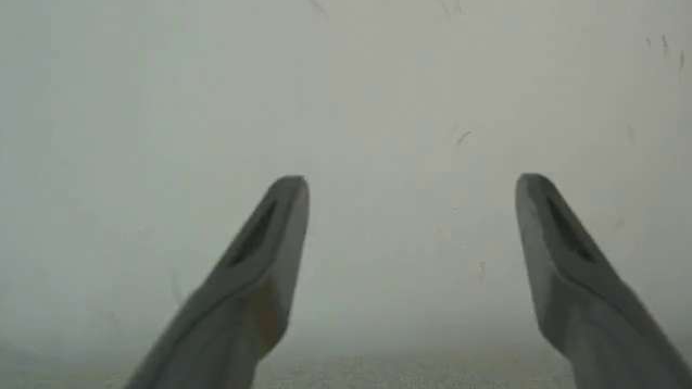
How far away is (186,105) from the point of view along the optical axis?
1.389ft

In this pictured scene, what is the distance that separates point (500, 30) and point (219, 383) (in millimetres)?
372

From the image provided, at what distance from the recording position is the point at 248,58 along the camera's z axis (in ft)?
1.332

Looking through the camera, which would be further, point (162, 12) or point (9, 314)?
point (9, 314)

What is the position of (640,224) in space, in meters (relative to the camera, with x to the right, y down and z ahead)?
(0.262, 0.030, 0.454)

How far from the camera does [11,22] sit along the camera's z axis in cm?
40.1

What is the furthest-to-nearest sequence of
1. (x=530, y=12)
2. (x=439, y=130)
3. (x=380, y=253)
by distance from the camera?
(x=380, y=253), (x=439, y=130), (x=530, y=12)

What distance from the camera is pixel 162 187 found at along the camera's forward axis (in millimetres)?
453

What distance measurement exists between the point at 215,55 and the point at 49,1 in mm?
118

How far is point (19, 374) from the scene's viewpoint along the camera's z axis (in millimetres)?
380

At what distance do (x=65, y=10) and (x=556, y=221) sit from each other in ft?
1.342

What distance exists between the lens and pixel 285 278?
0.305 feet

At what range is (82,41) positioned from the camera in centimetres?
40.6

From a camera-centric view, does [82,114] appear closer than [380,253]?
Yes

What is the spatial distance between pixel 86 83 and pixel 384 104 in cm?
22.0

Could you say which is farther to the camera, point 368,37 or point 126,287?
point 126,287

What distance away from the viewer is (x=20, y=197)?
0.459 meters

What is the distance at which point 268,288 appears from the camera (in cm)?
8.7

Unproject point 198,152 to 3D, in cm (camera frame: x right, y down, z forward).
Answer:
(-11.4, -3.3, 44.0)

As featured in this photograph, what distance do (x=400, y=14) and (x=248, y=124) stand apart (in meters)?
0.145

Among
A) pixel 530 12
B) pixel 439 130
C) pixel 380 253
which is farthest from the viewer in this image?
pixel 380 253

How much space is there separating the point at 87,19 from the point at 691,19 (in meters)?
0.459

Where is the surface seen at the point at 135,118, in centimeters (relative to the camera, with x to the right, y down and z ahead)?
(-15.8, -5.8, 42.9)
